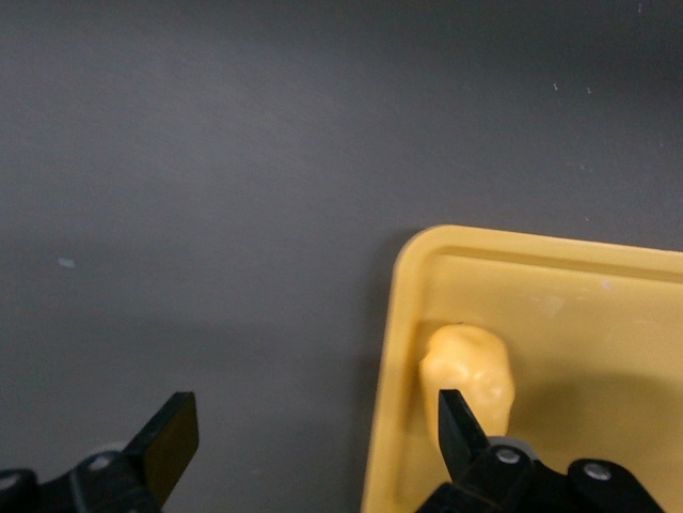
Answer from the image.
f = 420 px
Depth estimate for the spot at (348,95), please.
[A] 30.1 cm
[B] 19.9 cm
[A] 30.1 cm
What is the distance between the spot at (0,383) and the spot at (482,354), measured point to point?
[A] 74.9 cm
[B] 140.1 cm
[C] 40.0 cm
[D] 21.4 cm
[C] 40.0 cm
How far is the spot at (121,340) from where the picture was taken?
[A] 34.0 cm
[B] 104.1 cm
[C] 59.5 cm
[A] 34.0 cm
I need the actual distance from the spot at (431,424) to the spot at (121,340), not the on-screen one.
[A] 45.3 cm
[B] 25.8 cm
[B] 25.8 cm
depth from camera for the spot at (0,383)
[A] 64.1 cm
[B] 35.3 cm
[B] 35.3 cm
